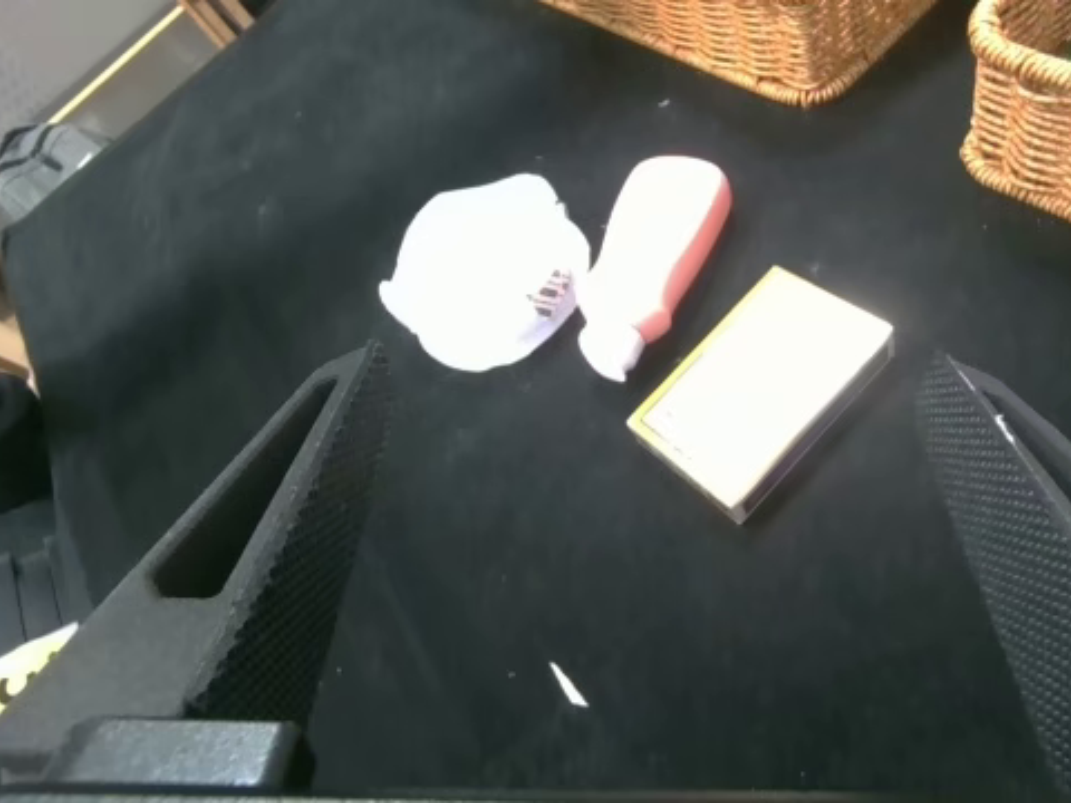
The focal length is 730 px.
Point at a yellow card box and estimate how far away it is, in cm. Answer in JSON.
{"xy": [750, 400], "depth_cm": 28.8}
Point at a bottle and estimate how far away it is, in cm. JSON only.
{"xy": [672, 208], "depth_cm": 33.8}
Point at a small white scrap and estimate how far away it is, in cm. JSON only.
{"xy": [567, 688], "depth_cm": 27.8}
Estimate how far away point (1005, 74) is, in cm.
26.9
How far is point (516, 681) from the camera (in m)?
0.287
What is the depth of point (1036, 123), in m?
0.273
